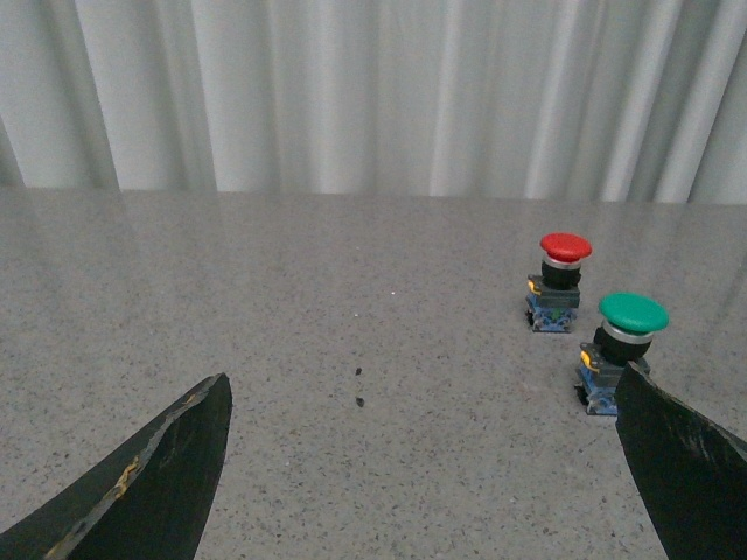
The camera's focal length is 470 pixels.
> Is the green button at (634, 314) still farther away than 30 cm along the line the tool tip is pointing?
no
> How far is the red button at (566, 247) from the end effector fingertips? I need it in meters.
about 0.29 m
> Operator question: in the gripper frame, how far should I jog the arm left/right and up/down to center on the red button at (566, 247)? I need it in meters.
right 0.14 m, down 0.08 m
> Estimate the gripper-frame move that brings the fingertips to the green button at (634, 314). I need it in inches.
right 6 in, down 3 in, forward 6 in
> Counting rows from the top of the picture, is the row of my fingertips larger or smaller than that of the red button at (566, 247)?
larger
